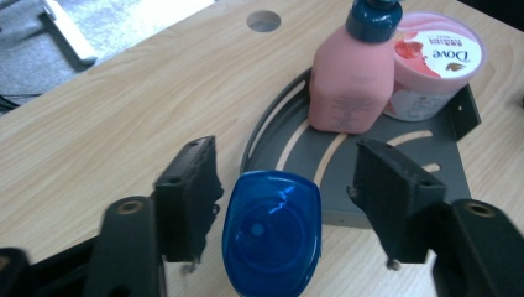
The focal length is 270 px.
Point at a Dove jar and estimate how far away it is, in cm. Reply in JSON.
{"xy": [439, 47], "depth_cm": 25.7}
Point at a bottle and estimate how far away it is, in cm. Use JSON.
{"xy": [351, 82], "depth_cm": 22.2}
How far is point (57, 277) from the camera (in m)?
0.062
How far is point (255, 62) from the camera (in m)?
0.348
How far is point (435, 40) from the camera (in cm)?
26.2
